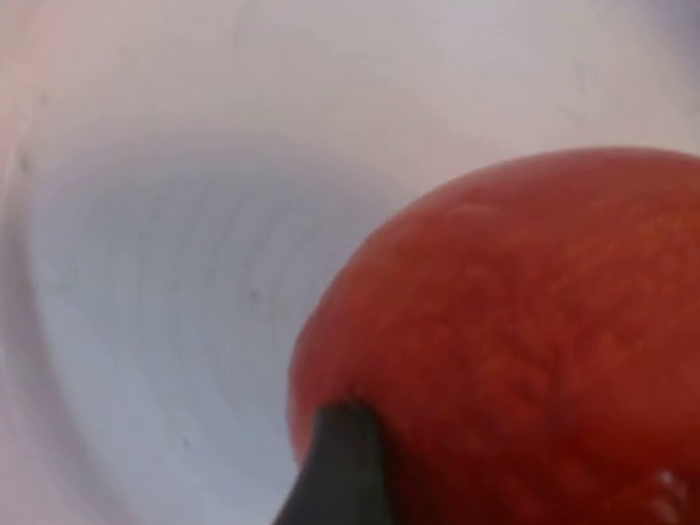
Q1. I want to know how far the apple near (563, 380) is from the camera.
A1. I'd say 9.6 centimetres.

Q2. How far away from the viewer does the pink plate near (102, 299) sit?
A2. I'd say 19.9 centimetres.

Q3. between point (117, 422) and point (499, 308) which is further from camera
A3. Point (117, 422) is deeper.

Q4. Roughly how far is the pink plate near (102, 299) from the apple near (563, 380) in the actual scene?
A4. Best guess: 12.6 centimetres.

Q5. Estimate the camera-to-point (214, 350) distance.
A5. It's 20.0 centimetres away.

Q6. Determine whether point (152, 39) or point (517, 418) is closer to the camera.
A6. Point (517, 418) is closest.

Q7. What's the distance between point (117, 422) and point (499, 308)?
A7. Roughly 12.4 centimetres in a straight line.

